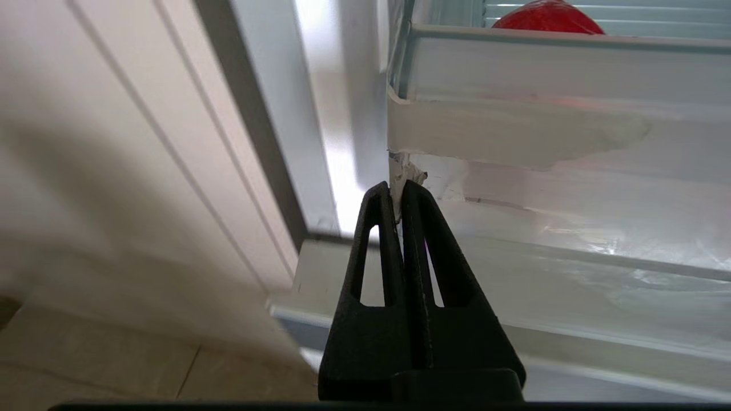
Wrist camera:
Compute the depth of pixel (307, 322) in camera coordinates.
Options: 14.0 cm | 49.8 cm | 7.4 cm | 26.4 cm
26.4 cm
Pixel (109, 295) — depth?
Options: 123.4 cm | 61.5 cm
61.5 cm
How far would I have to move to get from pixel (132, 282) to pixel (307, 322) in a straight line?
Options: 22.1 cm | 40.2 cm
40.2 cm
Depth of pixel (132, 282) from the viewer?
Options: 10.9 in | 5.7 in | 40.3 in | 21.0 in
21.0 in
